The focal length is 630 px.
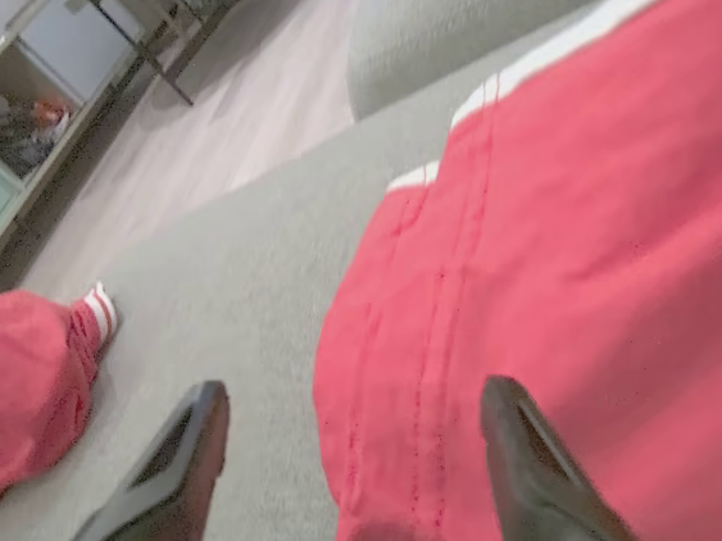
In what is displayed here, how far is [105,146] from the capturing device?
2416 millimetres

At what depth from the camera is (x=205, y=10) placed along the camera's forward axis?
8.121 ft

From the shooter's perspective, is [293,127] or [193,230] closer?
[193,230]

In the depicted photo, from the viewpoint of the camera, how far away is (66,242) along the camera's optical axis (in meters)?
1.995

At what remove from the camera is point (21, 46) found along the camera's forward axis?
216.6cm

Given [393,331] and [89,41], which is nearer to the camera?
[393,331]

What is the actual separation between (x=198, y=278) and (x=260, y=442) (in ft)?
0.516

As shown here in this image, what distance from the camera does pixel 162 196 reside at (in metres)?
1.673

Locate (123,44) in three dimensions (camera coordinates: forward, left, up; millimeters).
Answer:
(2457, 916, 875)

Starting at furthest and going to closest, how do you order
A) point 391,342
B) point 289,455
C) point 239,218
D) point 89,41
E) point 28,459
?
point 89,41 > point 239,218 > point 28,459 > point 289,455 > point 391,342

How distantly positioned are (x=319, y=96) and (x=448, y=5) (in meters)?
0.916

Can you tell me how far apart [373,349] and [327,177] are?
0.229 m

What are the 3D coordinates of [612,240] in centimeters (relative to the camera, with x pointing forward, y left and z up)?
(11.5, -4.5, 0.5)

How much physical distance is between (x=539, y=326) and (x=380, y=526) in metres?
0.047

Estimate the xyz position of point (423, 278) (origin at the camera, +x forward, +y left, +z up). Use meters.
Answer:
(0.135, -0.013, -0.002)

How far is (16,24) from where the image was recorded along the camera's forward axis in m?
2.136

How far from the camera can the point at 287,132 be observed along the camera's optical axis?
1395mm

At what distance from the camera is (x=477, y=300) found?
12.5 centimetres

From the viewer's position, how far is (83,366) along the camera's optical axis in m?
0.351

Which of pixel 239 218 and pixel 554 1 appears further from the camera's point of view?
pixel 554 1

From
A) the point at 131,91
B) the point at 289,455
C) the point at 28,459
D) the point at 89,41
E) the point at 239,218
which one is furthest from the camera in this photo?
the point at 131,91

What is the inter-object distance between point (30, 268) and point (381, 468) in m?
2.230

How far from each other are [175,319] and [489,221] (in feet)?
0.851
